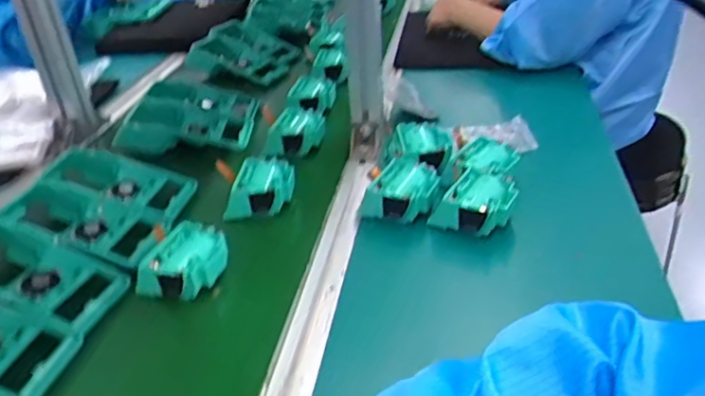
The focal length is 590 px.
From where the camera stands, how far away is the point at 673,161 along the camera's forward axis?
4.035 ft

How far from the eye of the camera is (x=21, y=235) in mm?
626

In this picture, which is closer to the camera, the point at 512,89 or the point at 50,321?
the point at 50,321

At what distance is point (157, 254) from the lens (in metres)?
0.59

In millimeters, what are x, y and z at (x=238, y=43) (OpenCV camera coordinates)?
(-219, -297, 1140)

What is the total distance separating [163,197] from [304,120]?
0.21 m

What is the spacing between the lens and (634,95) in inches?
40.61

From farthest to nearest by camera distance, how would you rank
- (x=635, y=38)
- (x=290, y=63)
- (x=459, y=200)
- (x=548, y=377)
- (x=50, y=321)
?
(x=290, y=63) → (x=635, y=38) → (x=459, y=200) → (x=50, y=321) → (x=548, y=377)

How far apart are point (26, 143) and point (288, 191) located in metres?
0.44

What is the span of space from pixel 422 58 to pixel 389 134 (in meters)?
0.35

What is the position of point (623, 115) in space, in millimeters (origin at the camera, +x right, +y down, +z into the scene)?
(478, -146, 1046)

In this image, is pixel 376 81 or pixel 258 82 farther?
pixel 258 82

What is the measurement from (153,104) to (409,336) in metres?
0.54

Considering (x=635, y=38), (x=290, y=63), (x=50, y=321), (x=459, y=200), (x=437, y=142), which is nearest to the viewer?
(x=50, y=321)

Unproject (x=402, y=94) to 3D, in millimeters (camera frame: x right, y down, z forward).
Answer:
(68, -142, 811)

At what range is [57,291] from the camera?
57.2cm

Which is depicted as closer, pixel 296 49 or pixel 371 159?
pixel 371 159

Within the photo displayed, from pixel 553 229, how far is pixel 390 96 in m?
0.48

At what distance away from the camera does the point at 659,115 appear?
1151 millimetres

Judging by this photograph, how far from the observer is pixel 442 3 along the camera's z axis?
43.83 inches

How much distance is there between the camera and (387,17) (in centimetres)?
141.5

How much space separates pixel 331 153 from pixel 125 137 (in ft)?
0.95

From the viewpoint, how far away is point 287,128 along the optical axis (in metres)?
0.80
